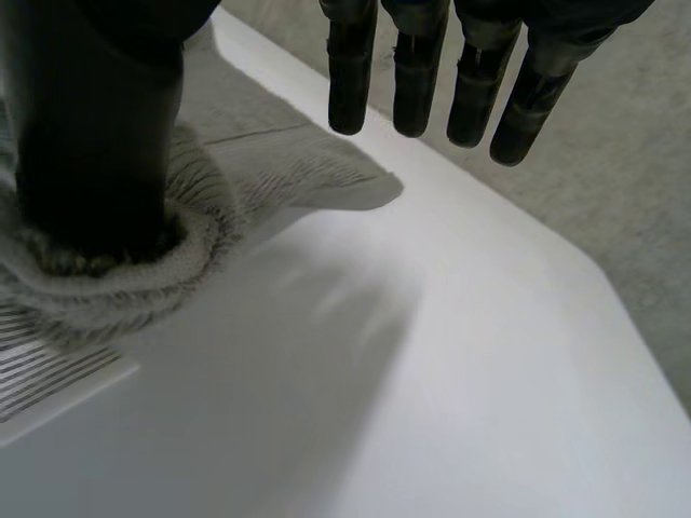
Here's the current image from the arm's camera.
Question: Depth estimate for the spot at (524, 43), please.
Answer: 58 cm.

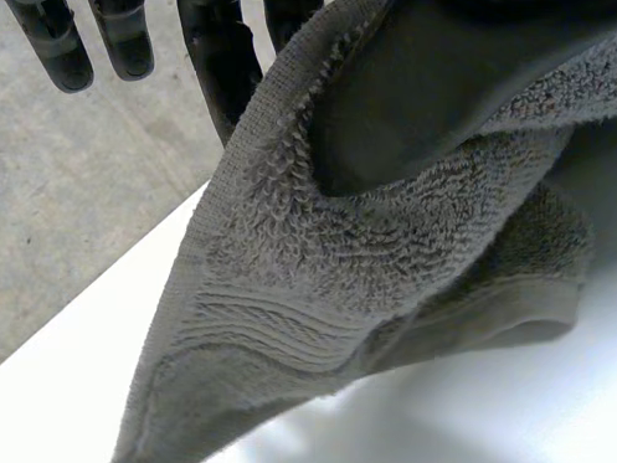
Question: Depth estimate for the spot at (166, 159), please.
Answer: 72 cm.

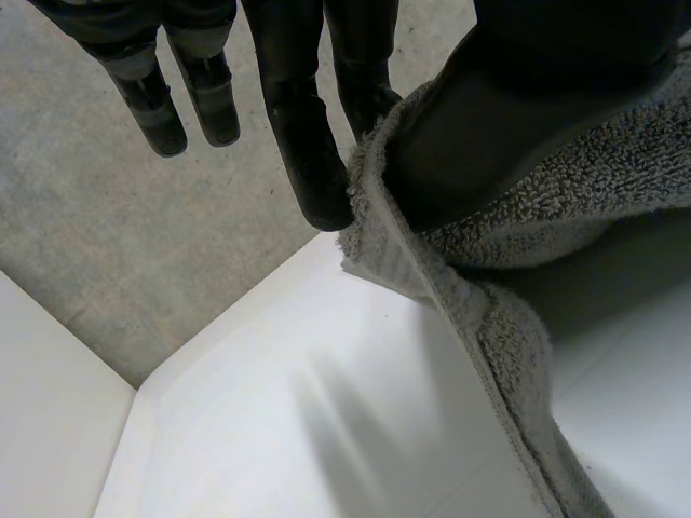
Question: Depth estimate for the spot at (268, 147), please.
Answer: 66 cm.

